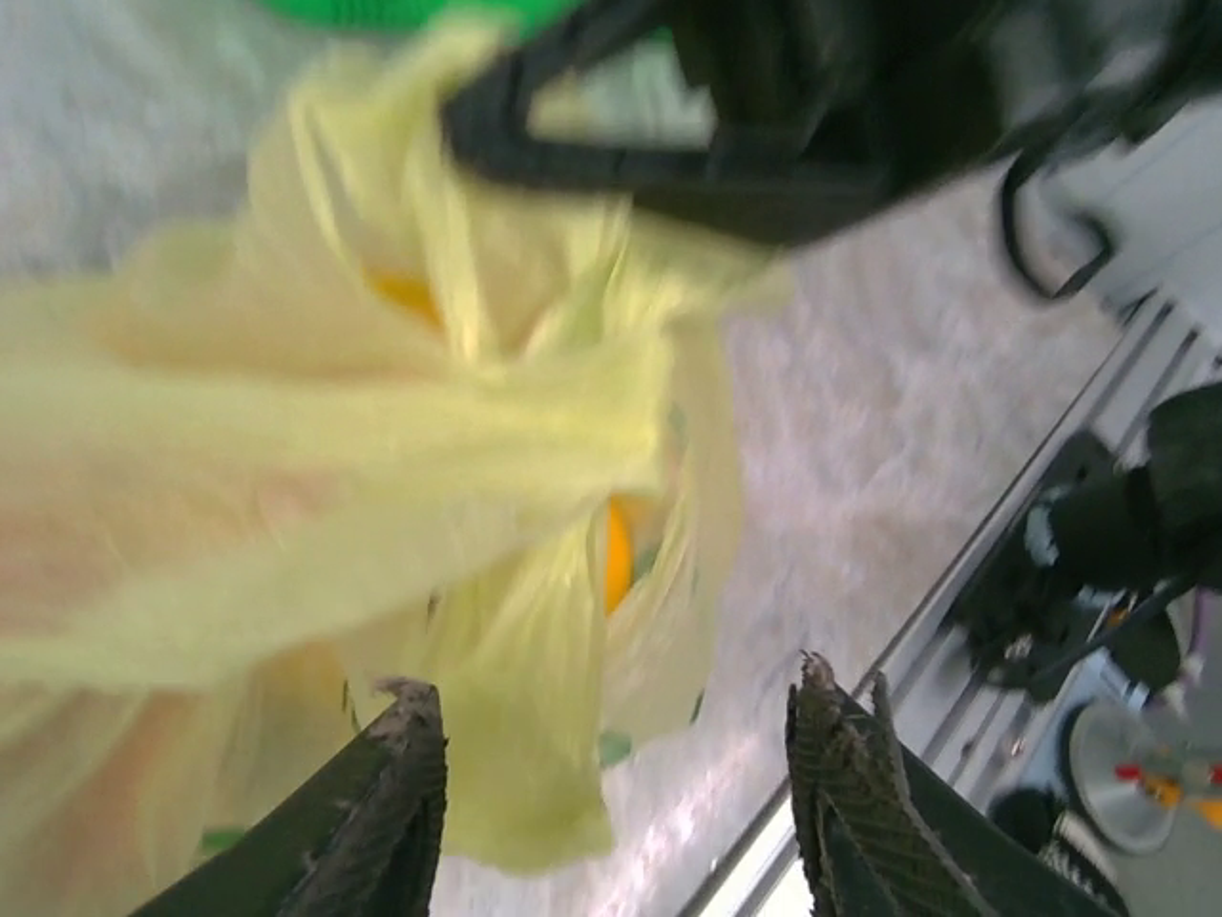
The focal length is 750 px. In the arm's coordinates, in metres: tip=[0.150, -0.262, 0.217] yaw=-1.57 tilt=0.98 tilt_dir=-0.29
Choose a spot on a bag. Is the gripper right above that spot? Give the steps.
Bag: at (371, 428)
Spot straight below the gripper: (528, 745)
Offset right in the picture ≈ -0.035 m
Offset up in the picture ≈ 0.042 m
Picture right, in the arm's axes = (cos(yaw), sin(yaw)) = (cos(-1.57), sin(-1.57)) = (0.001, -1.000)
Picture up, in the arm's axes = (-sin(yaw), cos(yaw)) = (1.000, 0.001)
Move = offset right · picture right + offset up · picture up = -0.035 · (0.001, -1.000) + 0.042 · (1.000, 0.001) = (0.042, 0.035) m
Target = tip + move = (0.150, -0.262) + (0.042, 0.035) = (0.192, -0.227) m
Distance to move = √(0.042² + 0.035²) = 0.055 m
Lined up (within 0.02 m)? 0.055 ≥ 0.02, so no
